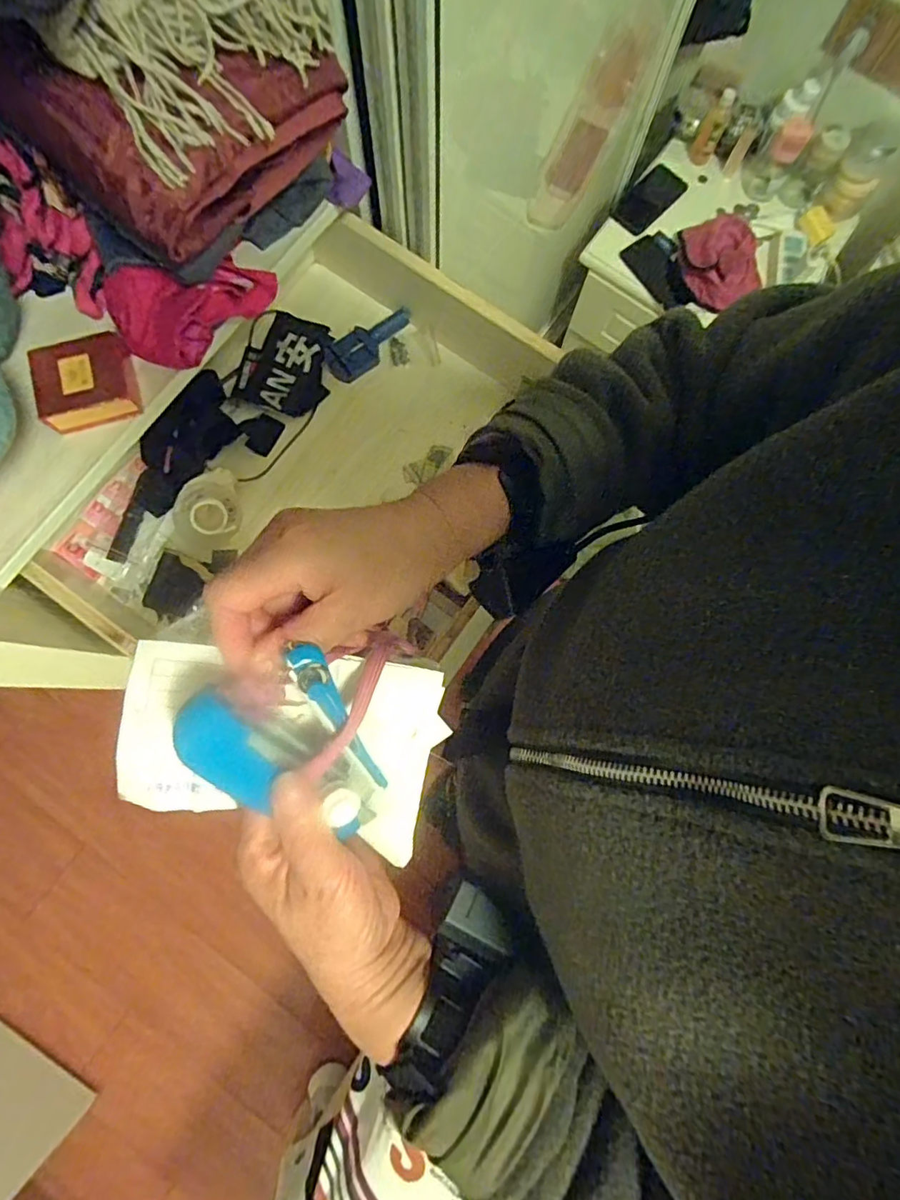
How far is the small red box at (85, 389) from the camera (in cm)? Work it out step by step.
Edge pixels: (33, 397), (135, 371)
Actual size ≈ 9.5 cm
Size in pixels = √((135 - 33)² + (397 - 371)²) = 105 px
Focal length ≈ 550 px
Distance = focal length · actual size / size in pixels = 550 · 9.5 / 105 = 49.8 cm
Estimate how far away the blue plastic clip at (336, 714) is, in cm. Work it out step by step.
Edge pixels: (304, 643), (374, 783)
Actual size ≈ 7.5 cm
Size in pixels = √((374 - 304)² + (783 - 643)²) = 157 px
Distance = focal length · actual size / size in pixels = 550 · 7.5 / 157 = 26.3 cm
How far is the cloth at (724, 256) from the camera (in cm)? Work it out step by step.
Edge pixels: (718, 214), (718, 313)
Actual size ≈ 18.3 cm
Size in pixels = 313 - 214 = 99 px
Distance = focal length · actual size / size in pixels = 550 · 18.3 / 99 = 101.7 cm
